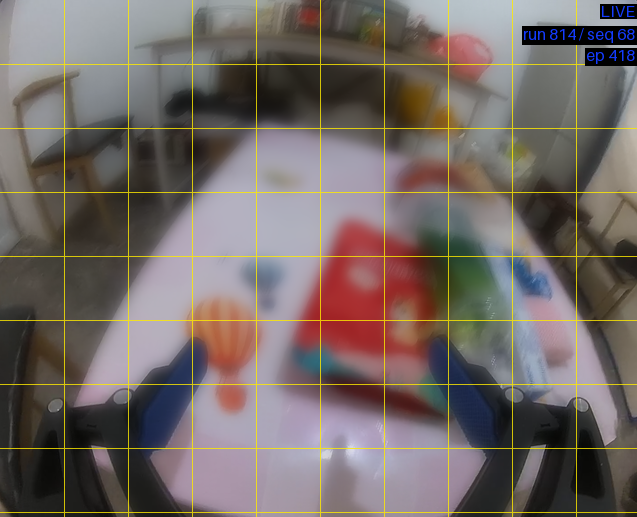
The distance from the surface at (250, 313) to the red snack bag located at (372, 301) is 4in.
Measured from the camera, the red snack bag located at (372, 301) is 10in away.
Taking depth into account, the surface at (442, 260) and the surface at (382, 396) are 5in apart.
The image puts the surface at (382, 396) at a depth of 7in.
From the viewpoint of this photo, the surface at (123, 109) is 40in away.
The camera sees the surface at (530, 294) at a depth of 11in.
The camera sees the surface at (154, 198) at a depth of 45in.
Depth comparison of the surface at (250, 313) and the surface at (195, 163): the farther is the surface at (195, 163).
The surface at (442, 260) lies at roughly 10in from the camera.
